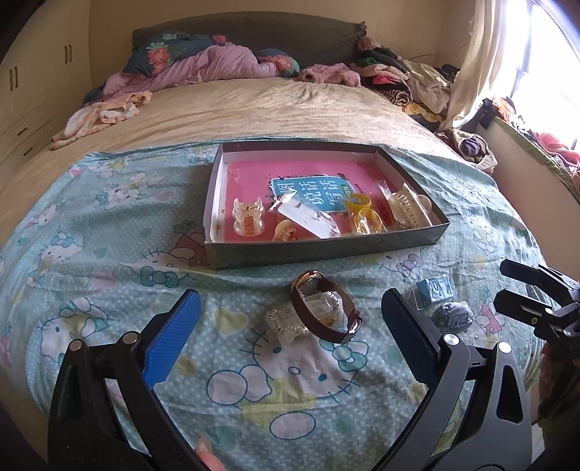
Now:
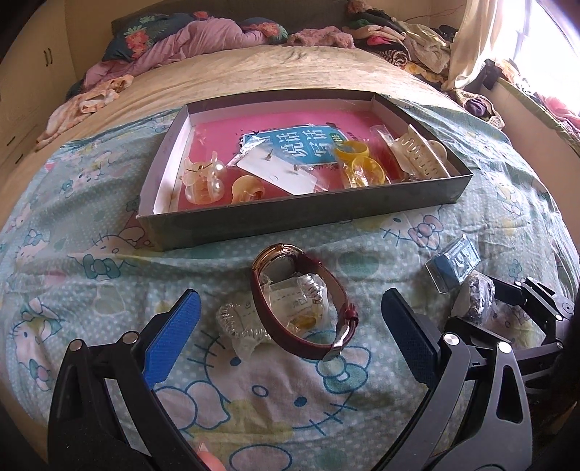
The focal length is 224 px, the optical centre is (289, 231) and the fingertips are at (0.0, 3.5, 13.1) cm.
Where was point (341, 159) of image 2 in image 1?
[350, 209]
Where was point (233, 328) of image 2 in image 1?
[279, 325]
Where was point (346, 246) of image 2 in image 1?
[353, 274]
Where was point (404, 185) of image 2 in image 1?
[395, 233]
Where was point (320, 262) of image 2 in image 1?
[336, 284]
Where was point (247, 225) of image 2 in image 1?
[285, 256]
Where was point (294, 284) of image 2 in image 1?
[319, 298]
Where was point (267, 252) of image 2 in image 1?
[303, 275]
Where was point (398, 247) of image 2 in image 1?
[388, 276]
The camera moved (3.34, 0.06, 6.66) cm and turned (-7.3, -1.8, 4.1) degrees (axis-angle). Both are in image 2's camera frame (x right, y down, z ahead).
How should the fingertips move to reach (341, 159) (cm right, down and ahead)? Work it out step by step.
In image 1: (350, 209)
Lens distortion: too large to triangulate
Estimated depth ≈ 21.0 cm
Right of the camera ≈ 5.1 cm
Down from the camera ≈ -7.1 cm
Offset = (right, down, depth) - fingertips = (5.1, -7.1, 21.0) - (0.0, 3.5, 13.1) = (5.1, -10.6, 7.9) cm
Between the fingers? no
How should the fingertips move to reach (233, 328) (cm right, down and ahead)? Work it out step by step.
In image 1: (279, 325)
Lens distortion: small
With the camera's turn undone = (279, 325) rotated by (7.3, 1.8, -4.1) degrees = (292, 293)
Shift in x = 292 - 233 = 59 px
Pixels from centre = 292 - 289 = 3 px
Depth = (focal length · move right - pixels from centre · move ahead) / shift = (224 · 3.34 - 3 · 6.66) / 59 = (748.16 - 19.98) / 59 = 728.18 / 59 = 12.3 cm
Right of the camera ≈ -3.4 cm
Down from the camera ≈ 5.8 cm
Offset = (right, down, depth) - fingertips = (-3.4, 5.8, 12.3) - (0.0, 3.5, 13.1) = (-3.4, 2.3, -0.8) cm
Between the fingers? no
